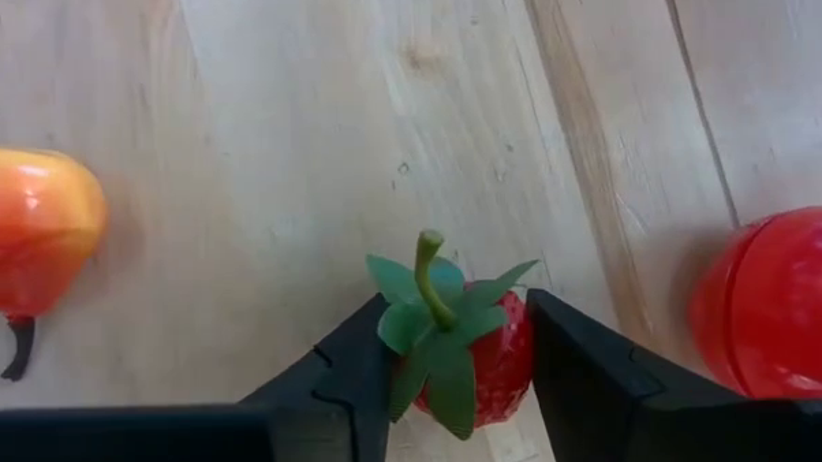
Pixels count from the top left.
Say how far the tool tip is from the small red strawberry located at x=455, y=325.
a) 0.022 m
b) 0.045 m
a

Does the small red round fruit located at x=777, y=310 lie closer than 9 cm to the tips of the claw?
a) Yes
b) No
a

